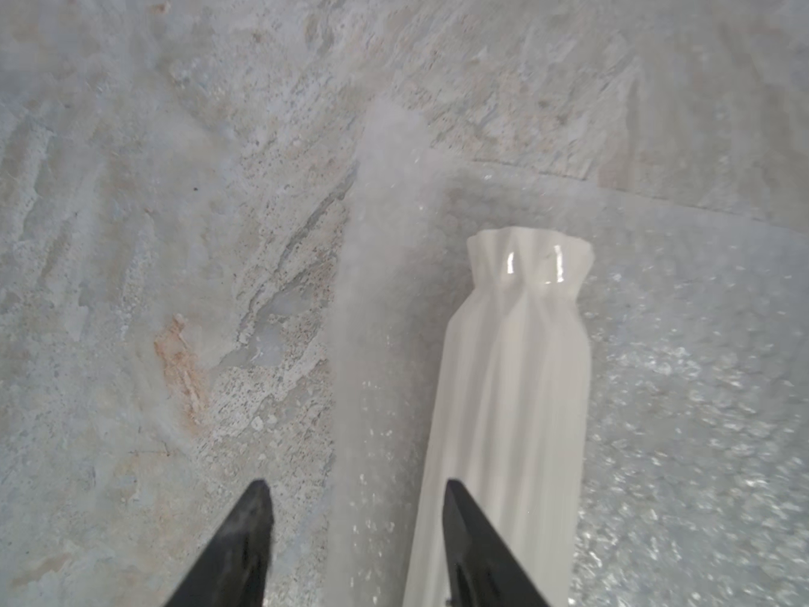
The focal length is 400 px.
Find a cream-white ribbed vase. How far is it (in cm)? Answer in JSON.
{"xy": [507, 429], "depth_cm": 16.3}
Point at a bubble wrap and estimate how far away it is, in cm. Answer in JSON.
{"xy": [764, 474], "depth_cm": 19.5}
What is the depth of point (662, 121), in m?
0.228
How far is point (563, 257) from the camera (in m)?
0.172
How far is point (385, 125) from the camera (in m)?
0.231
